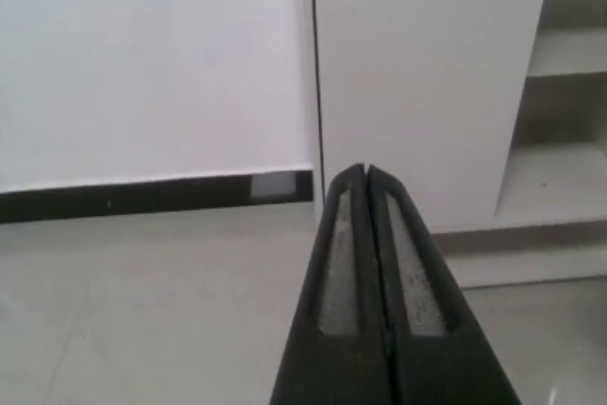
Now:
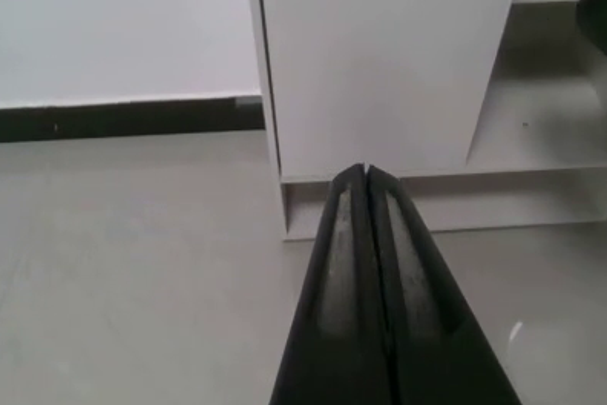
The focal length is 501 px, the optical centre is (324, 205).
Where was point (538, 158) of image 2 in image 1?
[559, 212]
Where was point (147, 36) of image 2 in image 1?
[200, 119]
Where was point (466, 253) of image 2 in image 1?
[499, 308]
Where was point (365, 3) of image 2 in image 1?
[404, 79]
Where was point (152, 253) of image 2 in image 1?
[201, 315]
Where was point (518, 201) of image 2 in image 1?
[543, 258]
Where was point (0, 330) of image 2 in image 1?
[59, 390]
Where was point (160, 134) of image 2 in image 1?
[204, 207]
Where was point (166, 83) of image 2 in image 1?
[213, 161]
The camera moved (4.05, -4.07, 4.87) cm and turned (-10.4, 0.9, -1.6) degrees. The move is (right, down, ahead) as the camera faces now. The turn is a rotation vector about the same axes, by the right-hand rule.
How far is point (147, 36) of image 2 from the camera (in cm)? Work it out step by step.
In image 1: (200, 119)
Lens distortion: small
With the camera's turn undone = (200, 119) rotated by (10.4, -0.9, 1.6) degrees = (189, 17)
Disparity in x = 189 − 147 = 42 px
Pixels from centre = 189 − 324 = -135 px
Depth = (focal length × move right − pixels from centre × move ahead) ÷ disparity = (501 × 4.05 − (-135) × 4.87) ÷ 42 = (2029.05 − (-657.45)) ÷ 42 = 2686.5 ÷ 42 = 64.0 cm
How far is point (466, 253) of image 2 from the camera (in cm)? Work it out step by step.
In image 1: (499, 308)
Lens distortion: small
With the camera's turn undone = (499, 308) rotated by (10.4, -0.9, 1.6) degrees = (485, 220)
Disparity in y = 220 − 253 = -33 px
Pixels from centre = 220 − 205 = 15 px
Depth = (focal length × move down − pixels from centre × move ahead) ÷ disparity = (501 × (-4.07) − 15 × 4.87) ÷ (-33) = (-2039.07 − 73.05) ÷ (-33) = -2112.12 ÷ (-33) = 64.0 cm
